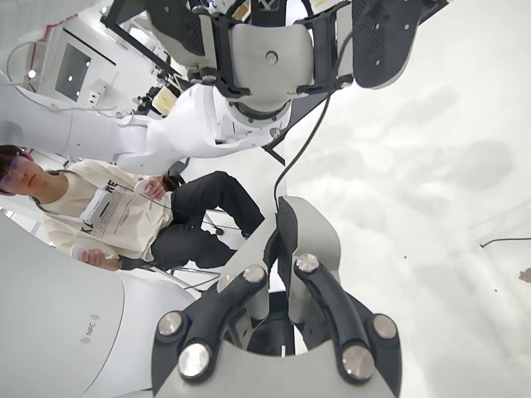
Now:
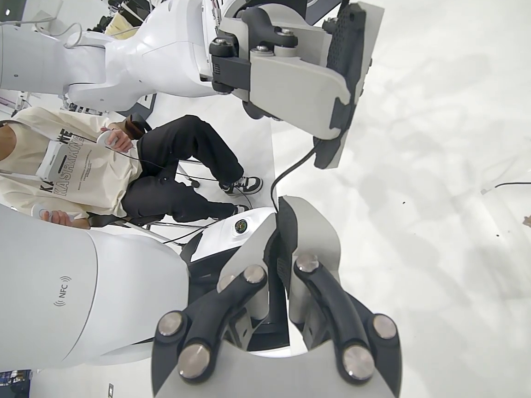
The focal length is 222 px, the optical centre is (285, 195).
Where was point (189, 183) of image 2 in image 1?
[213, 231]
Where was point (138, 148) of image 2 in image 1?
[171, 198]
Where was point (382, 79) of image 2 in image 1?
[381, 142]
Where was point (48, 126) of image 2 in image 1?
[97, 177]
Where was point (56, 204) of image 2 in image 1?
[92, 245]
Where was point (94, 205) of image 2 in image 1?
[126, 248]
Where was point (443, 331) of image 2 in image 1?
[447, 391]
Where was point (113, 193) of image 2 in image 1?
[145, 238]
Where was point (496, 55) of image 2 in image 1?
[481, 120]
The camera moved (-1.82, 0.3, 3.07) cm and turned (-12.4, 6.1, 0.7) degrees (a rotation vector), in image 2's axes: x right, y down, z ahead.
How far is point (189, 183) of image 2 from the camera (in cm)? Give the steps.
In image 1: (213, 231)
Lens distortion: small
Without the rotation = (213, 231) rotated by (12.4, -6.1, -0.7) degrees = (187, 184)
Parallax in x = 187 - 189 = -2 px, too small to triangulate
Depth by eye ~ 143.3 cm
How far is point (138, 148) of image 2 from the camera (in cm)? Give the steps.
In image 1: (171, 198)
Lens distortion: small
Without the rotation = (171, 198) rotated by (12.4, -6.1, -0.7) degrees = (136, 150)
Parallax in x = 136 - 138 = -2 px, too small to triangulate
Depth by eye ~ 92.6 cm
